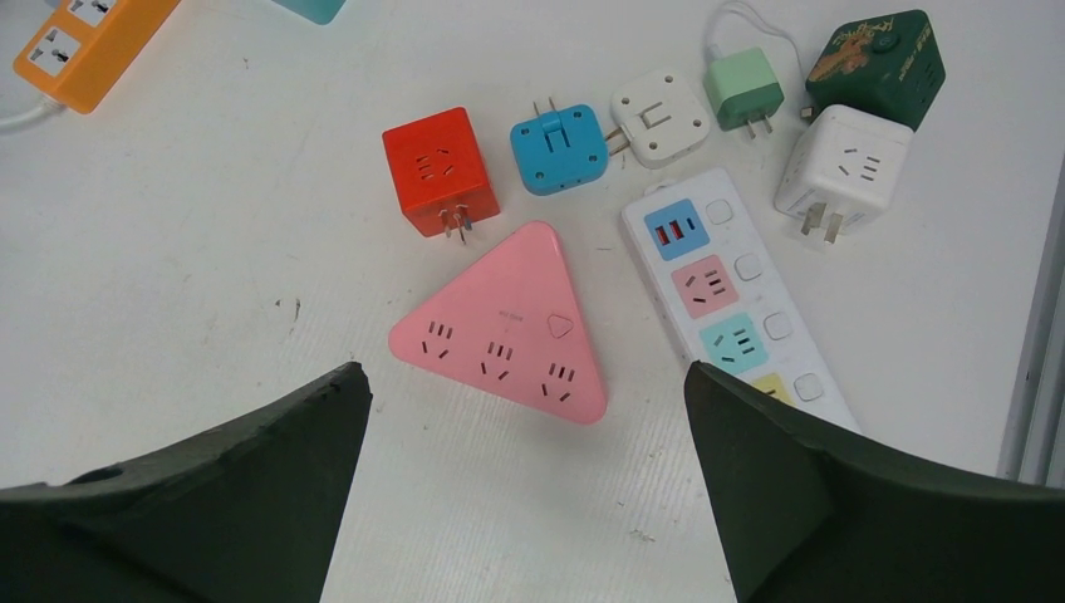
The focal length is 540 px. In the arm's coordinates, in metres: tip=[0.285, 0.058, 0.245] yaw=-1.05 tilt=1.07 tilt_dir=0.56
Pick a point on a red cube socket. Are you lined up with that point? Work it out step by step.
Red cube socket: at (445, 194)
Where the gripper would land if lowered straight down: (557, 391)
Offset right in the image ≈ -0.068 m
Offset up in the image ≈ 0.123 m
Image right, in the arm's axes = (cos(yaw), sin(yaw)) = (cos(-1.05), sin(-1.05)) = (0.498, -0.867)
Image up, in the arm's axes = (-sin(yaw), cos(yaw)) = (0.867, 0.498)
Move = offset right * image right + offset up * image up = -0.068 * (0.498, -0.867) + 0.123 * (0.867, 0.498) = (0.073, 0.120) m
Target = tip + move = (0.285, 0.058) + (0.073, 0.120) = (0.358, 0.178) m
Distance to move = sqrt(0.073^2 + 0.120^2) = 0.140 m
Lined up (within 0.02 m)? 0.140 >= 0.02, so no
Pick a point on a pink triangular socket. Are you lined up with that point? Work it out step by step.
Pink triangular socket: at (497, 333)
Where the gripper would land if lowered straight down: (557, 391)
Offset right in the image ≈ -0.037 m
Offset up in the image ≈ 0.038 m
Image right, in the arm's axes = (cos(yaw), sin(yaw)) = (cos(-1.05), sin(-1.05)) = (0.498, -0.867)
Image up, in the arm's axes = (-sin(yaw), cos(yaw)) = (0.867, 0.498)
Move = offset right * image right + offset up * image up = -0.037 * (0.498, -0.867) + 0.038 * (0.867, 0.498) = (0.015, 0.051) m
Target = tip + move = (0.285, 0.058) + (0.015, 0.051) = (0.300, 0.109) m
Distance to move = sqrt(0.015^2 + 0.051^2) = 0.053 m
Lined up (within 0.02 m)? 0.053 >= 0.02, so no
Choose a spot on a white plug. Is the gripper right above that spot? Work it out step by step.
White plug: at (848, 156)
Where the gripper would land if lowered straight down: (557, 391)
Offset right in the image ≈ 0.182 m
Offset up in the image ≈ 0.141 m
Image right, in the arm's axes = (cos(yaw), sin(yaw)) = (cos(-1.05), sin(-1.05)) = (0.498, -0.867)
Image up, in the arm's axes = (-sin(yaw), cos(yaw)) = (0.867, 0.498)
Move = offset right * image right + offset up * image up = 0.182 * (0.498, -0.867) + 0.141 * (0.867, 0.498) = (0.213, -0.088) m
Target = tip + move = (0.285, 0.058) + (0.213, -0.088) = (0.498, -0.030) m
Distance to move = sqrt(0.213^2 + (-0.088)^2) = 0.230 m
Lined up (within 0.02 m)? 0.230 >= 0.02, so no
